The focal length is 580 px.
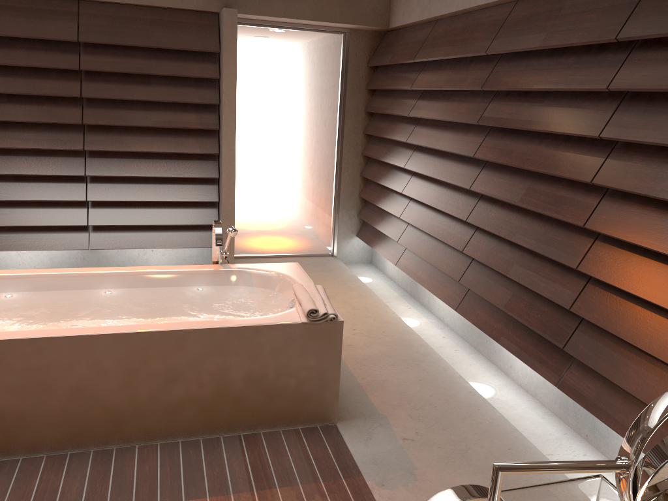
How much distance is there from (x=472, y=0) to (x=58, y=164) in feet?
10.1

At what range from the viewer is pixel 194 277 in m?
3.09

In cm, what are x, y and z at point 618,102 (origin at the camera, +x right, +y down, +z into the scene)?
(117, -61, 237)

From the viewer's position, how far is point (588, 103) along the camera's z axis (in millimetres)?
2534

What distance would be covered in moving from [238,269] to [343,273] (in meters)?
1.85

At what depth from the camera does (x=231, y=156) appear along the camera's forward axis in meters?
4.39

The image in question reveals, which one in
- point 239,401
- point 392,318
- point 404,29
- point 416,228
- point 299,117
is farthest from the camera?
point 299,117

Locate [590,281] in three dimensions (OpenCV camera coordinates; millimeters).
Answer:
(1128, 136, 2543)

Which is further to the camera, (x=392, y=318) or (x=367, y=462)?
(x=392, y=318)

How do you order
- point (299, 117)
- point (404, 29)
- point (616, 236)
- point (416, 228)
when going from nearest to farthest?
point (616, 236), point (416, 228), point (404, 29), point (299, 117)

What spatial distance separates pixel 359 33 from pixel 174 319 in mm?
3284

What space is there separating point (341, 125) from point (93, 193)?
2.12 meters

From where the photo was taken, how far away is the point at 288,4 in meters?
4.45

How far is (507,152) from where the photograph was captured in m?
3.05

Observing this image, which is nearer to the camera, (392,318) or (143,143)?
(392,318)

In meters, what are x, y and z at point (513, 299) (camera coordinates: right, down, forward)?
(0.94, 0.26, 3.04)

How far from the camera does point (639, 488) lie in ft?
1.77

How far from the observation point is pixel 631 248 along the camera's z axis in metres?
2.32

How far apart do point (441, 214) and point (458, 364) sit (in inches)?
39.9

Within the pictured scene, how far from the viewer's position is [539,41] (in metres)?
2.76

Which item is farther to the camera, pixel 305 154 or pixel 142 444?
pixel 305 154

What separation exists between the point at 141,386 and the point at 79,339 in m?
0.31

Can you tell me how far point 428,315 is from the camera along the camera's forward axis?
423 cm
